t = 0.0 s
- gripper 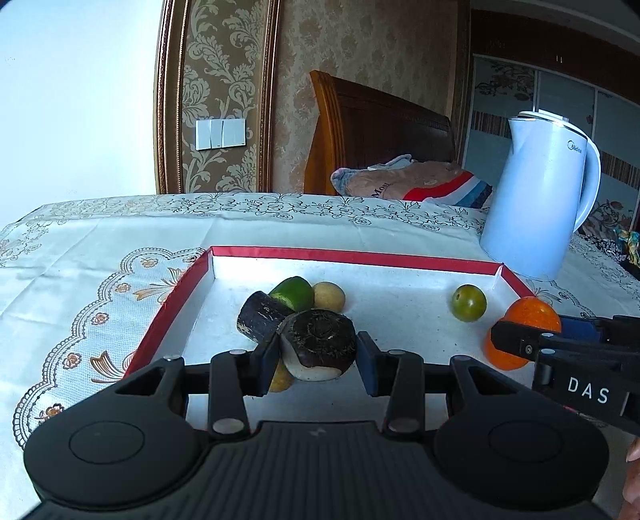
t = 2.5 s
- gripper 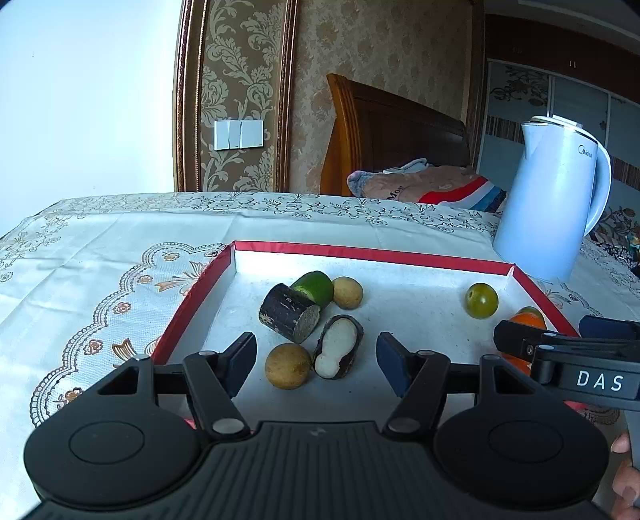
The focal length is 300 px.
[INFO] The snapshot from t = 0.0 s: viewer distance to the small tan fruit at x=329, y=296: 236 mm
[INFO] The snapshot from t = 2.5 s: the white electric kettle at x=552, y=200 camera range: 313 mm
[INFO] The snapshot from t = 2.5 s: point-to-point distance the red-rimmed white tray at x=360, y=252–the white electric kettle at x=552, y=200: 296 mm
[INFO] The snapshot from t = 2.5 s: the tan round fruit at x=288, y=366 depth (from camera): 170 mm
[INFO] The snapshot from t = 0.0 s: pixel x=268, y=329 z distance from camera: 190 mm
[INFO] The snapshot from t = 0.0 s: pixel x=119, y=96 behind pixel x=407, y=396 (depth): 494 mm
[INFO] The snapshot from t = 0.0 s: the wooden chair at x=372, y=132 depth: 1302 mm
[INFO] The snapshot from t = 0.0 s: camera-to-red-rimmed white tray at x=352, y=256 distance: 283 mm
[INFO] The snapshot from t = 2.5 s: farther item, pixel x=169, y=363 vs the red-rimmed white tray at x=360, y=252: the red-rimmed white tray at x=360, y=252
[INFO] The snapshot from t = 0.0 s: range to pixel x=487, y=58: 2487 mm
